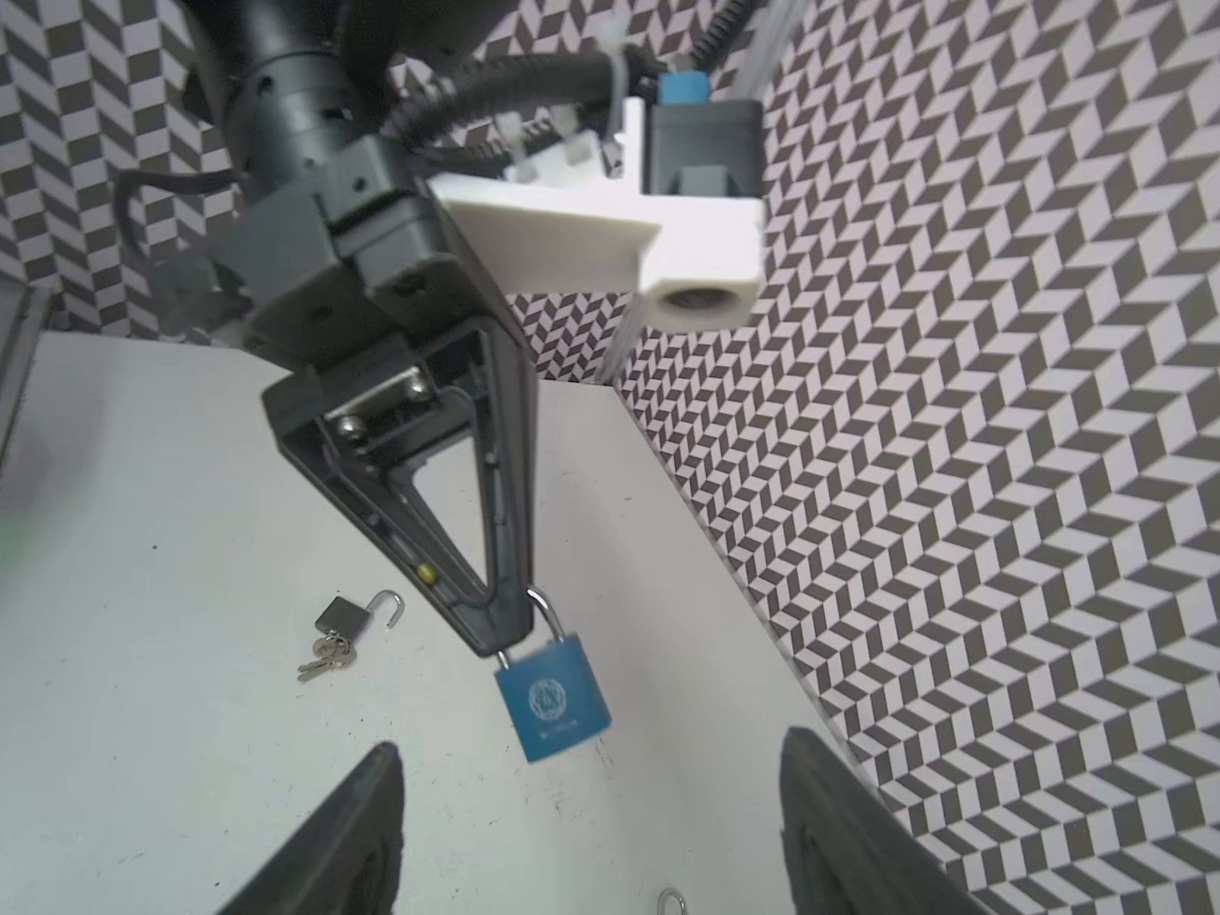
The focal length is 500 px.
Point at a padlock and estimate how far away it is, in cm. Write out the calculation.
Pixel: (550, 688)
Opposite edges: (499, 688), (584, 653)
Apparent size = √((584 − 499)² + (688 − 653)²) = 92 px
True size ≈ 2.4 cm
Depth = focal length × true size ÷ apparent size = 500 × 2.4 ÷ 92 = 13.0 cm
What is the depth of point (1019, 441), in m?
0.453
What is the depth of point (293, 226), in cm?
10.6
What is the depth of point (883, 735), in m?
0.540
